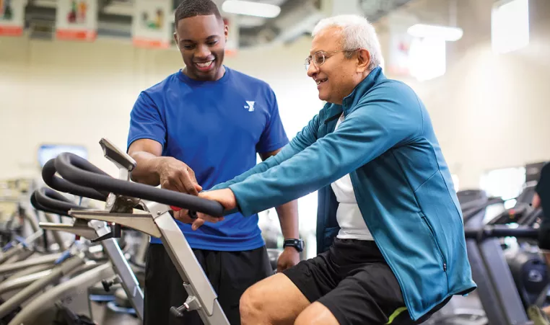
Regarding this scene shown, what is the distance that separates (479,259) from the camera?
3760 millimetres

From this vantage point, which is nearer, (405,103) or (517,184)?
(405,103)

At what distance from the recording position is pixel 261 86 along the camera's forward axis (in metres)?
2.39

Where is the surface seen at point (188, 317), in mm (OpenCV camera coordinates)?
(-340, 606, 2094)

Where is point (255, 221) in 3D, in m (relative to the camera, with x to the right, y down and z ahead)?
(-0.08, 0.25, 2.28)

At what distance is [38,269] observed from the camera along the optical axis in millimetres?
4352

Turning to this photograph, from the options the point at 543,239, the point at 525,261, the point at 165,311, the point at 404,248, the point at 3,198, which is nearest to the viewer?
the point at 404,248

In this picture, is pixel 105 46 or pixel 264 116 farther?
pixel 105 46

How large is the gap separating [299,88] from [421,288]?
390 inches

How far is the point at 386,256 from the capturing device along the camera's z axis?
1444 mm

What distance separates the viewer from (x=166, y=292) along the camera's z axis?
2.14 metres

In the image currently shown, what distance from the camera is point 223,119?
2209mm

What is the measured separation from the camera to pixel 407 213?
1472 millimetres

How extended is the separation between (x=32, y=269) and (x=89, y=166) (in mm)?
3512

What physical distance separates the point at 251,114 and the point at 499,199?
2425 millimetres

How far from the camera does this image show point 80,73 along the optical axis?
10914 mm

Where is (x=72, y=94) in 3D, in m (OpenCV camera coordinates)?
(-4.09, -1.37, 10.84)

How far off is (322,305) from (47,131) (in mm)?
10514

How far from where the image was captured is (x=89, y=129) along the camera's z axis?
1077 cm

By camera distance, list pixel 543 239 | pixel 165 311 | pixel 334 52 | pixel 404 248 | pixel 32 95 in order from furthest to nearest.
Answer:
pixel 32 95 > pixel 543 239 > pixel 165 311 > pixel 334 52 > pixel 404 248

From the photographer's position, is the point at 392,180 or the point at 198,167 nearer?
the point at 392,180

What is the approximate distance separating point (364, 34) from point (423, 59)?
888cm

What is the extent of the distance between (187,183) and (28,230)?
21.5 ft
